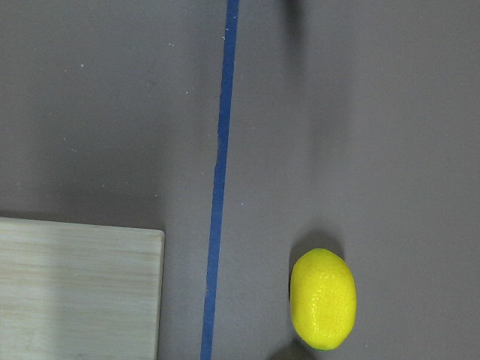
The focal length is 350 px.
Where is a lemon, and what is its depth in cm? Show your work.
Position in the image: (322, 284)
Edges: (290, 299), (355, 299)
Size in pixels = 355 - 290 = 65 px
Real size ≈ 5.4 cm
Depth = focal length * real size / size in pixels = 350 * 5.4 / 65 = 29.1 cm
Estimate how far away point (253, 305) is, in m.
0.326
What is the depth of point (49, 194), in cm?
30.8
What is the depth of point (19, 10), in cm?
29.2
